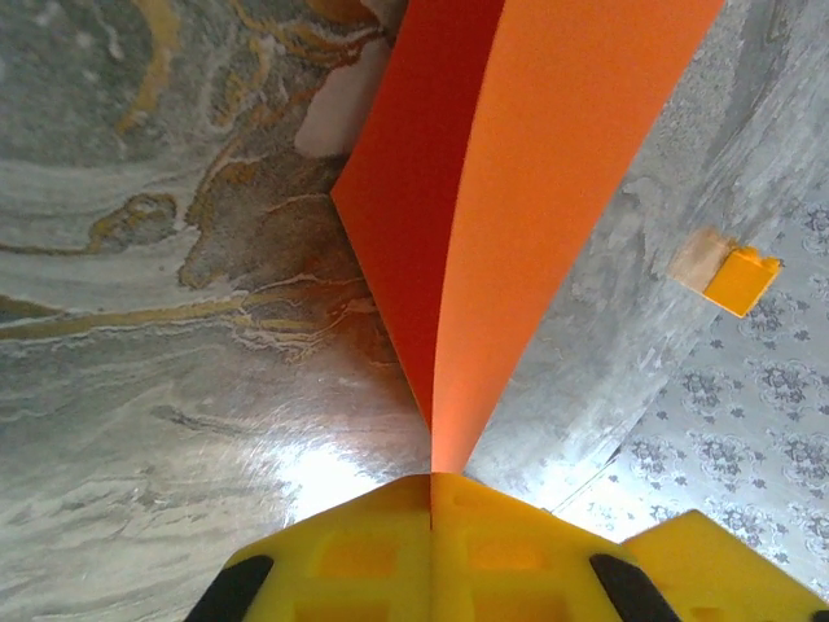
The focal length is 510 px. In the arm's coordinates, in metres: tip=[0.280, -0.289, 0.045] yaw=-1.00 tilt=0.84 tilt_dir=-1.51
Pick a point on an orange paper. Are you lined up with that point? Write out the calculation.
Orange paper: pixel (505, 87)
Going straight down, the gripper lands at: (327, 401)
Offset right in the image ≈ 0.029 m
Offset up in the image ≈ 0.062 m
Image right, in the arm's axes = (cos(yaw), sin(yaw)) = (cos(-1.00), sin(-1.00)) = (0.540, -0.841)
Image up, in the arm's axes = (-sin(yaw), cos(yaw)) = (0.841, 0.540)
Move = offset right × image right + offset up × image up = 0.029 × (0.540, -0.841) + 0.062 × (0.841, 0.540) = (0.068, 0.009) m
New position = tip + move = (0.280, -0.289) + (0.068, 0.009) = (0.348, -0.280) m
Distance to move = √(0.068² + 0.009²) = 0.069 m
Lined up (within 0.02 m)? 0.069 ≥ 0.02, so no
